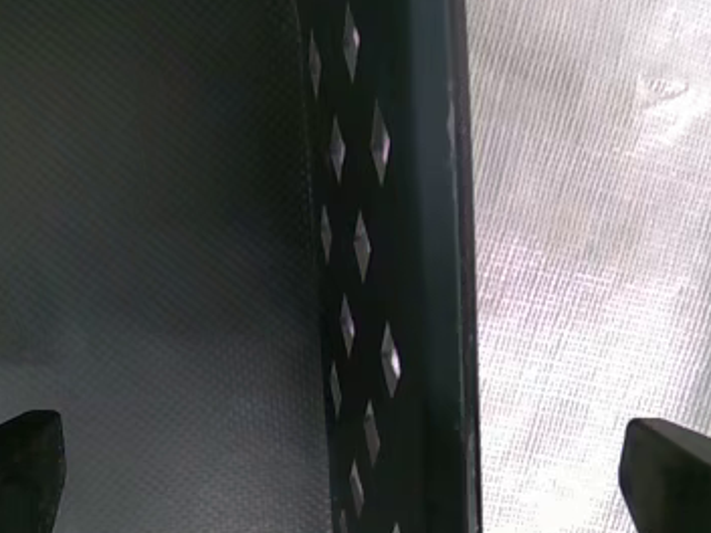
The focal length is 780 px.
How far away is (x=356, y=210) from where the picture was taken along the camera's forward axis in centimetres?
10.2

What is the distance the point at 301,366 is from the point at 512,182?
0.046 meters

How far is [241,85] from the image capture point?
124 millimetres

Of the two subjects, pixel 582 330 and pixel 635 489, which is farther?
pixel 582 330

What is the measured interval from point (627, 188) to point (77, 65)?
9.2 centimetres

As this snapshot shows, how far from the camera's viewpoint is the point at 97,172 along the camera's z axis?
122 mm

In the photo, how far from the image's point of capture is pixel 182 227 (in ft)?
0.410

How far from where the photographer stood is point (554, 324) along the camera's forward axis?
0.454ft

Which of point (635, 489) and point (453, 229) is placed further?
point (635, 489)

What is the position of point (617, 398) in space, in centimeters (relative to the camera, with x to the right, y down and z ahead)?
(4.6, 2.3, 14.2)

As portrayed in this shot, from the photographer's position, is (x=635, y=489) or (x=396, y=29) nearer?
(x=396, y=29)

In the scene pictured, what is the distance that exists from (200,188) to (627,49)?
0.240 ft

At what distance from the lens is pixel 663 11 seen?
0.134m

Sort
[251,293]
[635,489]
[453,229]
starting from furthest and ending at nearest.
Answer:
[251,293]
[635,489]
[453,229]

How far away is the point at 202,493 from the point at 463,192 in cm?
8.0

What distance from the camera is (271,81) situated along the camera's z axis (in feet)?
0.409

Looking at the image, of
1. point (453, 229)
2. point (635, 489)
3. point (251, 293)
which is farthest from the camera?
point (251, 293)

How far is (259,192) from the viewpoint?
12.6cm

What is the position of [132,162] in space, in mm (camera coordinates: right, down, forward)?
(-36, -17, 122)

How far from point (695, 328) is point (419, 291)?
0.272 ft

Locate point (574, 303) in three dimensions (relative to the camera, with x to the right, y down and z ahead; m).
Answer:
(0.037, 0.007, 0.138)

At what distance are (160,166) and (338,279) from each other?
35 mm

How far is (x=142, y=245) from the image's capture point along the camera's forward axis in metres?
0.124
